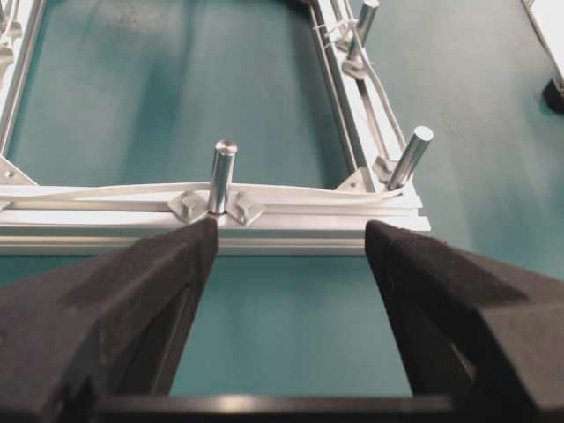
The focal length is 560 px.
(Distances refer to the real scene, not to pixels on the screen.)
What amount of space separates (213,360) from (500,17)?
535 mm

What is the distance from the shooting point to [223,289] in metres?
0.343

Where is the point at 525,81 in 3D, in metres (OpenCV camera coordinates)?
(0.255, -0.127, 0.560)

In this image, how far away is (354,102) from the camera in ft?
1.446

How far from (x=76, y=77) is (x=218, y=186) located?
18.7cm

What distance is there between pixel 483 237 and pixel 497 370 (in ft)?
1.138

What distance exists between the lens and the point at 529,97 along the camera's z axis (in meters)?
0.543

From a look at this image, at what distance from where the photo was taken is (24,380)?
85 millimetres

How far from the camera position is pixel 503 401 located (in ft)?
0.273

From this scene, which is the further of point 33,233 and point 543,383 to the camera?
point 33,233

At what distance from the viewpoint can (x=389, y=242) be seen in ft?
0.466

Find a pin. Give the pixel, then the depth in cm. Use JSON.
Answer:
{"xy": [221, 177], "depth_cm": 32.2}

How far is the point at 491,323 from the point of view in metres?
0.088

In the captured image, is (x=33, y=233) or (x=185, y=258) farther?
(x=33, y=233)

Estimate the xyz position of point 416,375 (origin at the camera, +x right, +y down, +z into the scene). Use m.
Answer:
(0.032, 0.038, 0.126)

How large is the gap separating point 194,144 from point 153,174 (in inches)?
1.70

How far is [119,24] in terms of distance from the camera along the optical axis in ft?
1.624

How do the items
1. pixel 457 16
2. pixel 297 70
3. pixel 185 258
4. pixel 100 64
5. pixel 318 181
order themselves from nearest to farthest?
pixel 185 258
pixel 318 181
pixel 100 64
pixel 297 70
pixel 457 16
